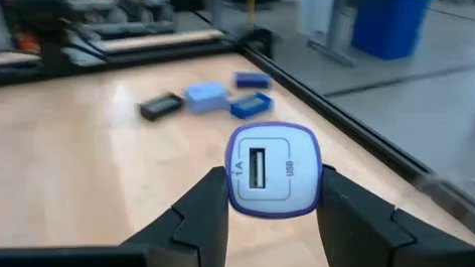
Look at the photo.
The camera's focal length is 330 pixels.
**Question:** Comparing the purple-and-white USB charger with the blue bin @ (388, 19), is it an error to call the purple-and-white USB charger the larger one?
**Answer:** yes

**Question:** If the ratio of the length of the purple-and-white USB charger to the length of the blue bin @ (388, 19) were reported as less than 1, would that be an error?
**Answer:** no

